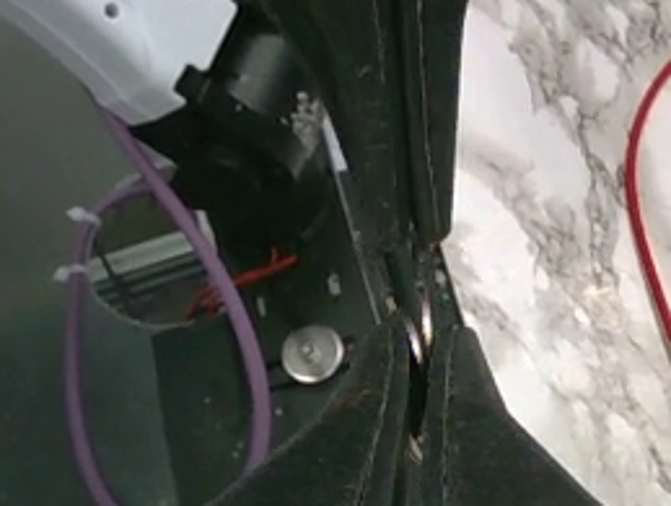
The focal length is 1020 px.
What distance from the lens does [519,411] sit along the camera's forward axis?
1.579 feet

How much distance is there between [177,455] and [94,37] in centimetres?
21.1

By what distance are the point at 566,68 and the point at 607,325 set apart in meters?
0.155

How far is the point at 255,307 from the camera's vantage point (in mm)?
524

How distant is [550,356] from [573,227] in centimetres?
7.1

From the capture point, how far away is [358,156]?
15.7 centimetres

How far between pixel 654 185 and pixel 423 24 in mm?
402

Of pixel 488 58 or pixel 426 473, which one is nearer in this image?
pixel 426 473

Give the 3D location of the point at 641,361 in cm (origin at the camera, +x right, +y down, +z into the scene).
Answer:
(14.7, 5.3, 47.8)

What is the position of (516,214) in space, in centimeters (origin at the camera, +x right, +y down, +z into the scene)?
(9.5, -2.0, 52.6)

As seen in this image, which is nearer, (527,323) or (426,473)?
(426,473)

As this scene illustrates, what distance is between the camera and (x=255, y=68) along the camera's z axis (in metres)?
0.422

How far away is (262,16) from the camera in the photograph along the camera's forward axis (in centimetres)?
42.9

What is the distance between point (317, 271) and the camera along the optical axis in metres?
0.526

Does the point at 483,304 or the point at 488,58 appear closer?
the point at 483,304

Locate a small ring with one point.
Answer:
[420,307]

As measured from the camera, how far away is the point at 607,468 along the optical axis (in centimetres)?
46.1

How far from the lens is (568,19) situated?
571 mm

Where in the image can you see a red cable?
(633, 188)
